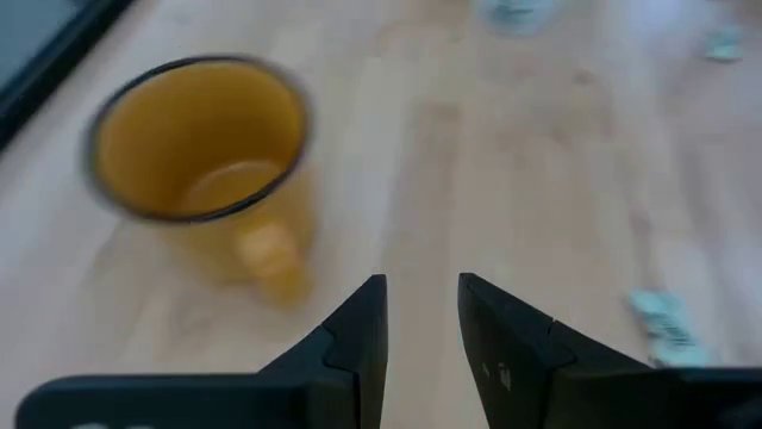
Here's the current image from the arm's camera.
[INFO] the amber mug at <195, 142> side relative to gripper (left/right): Left.
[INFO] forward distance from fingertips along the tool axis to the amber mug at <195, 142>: 6.3in.
